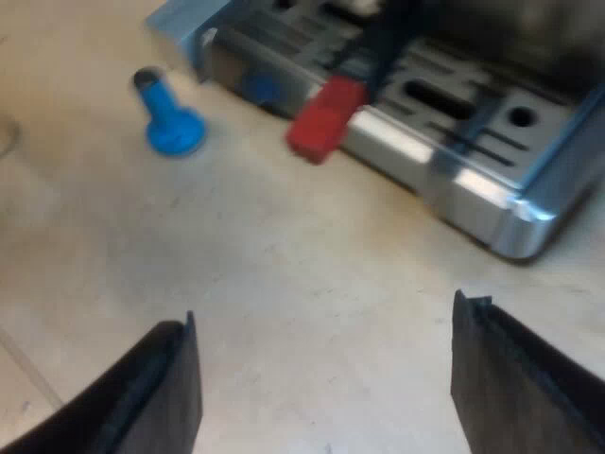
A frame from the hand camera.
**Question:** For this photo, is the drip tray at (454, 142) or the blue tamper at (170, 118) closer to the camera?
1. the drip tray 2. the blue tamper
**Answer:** 1. the drip tray

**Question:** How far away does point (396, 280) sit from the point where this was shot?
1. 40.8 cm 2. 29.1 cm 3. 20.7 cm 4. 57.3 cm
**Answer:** 1. 40.8 cm

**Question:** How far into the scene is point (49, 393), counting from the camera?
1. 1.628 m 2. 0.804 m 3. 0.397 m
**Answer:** 3. 0.397 m

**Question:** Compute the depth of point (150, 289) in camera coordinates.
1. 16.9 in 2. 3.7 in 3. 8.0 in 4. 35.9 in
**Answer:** 1. 16.9 in

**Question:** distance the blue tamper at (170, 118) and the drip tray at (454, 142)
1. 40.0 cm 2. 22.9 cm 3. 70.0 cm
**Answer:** 2. 22.9 cm

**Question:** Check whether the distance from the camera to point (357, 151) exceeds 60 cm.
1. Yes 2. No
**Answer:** 2. No

